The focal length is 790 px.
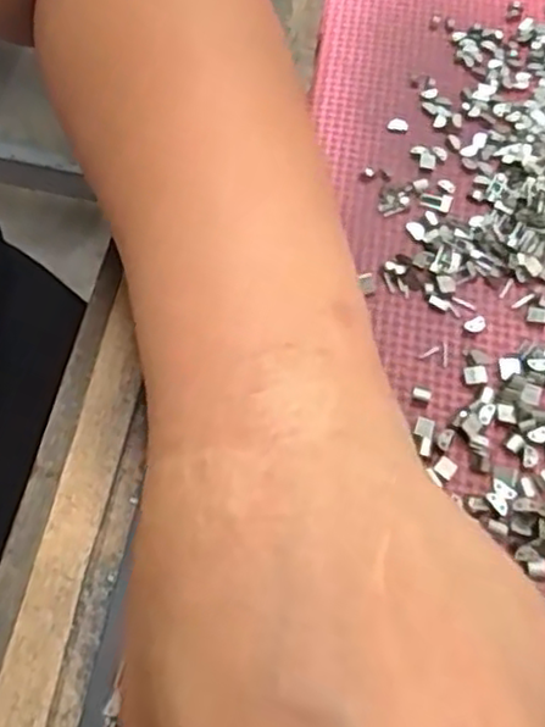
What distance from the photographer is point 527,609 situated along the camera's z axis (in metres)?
0.16

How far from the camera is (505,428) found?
0.25 meters

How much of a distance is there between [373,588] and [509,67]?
0.764 ft

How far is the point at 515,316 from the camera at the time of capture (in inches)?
10.46

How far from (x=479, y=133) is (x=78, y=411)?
0.581 feet

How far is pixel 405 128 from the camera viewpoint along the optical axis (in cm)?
29.3

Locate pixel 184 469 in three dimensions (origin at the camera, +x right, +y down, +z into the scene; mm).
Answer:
(-18, 20, 162)

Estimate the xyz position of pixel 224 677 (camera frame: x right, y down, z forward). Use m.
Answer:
(-0.009, 0.053, 0.148)

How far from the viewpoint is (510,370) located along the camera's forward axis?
255 millimetres

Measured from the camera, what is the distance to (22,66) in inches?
45.15

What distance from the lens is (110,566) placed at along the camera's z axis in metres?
0.24

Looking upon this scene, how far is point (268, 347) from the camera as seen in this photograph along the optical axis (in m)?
0.16

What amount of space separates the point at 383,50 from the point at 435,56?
0.02 m

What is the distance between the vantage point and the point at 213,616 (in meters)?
0.15

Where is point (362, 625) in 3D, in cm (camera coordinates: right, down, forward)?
(1.5, 4.4, 14.9)
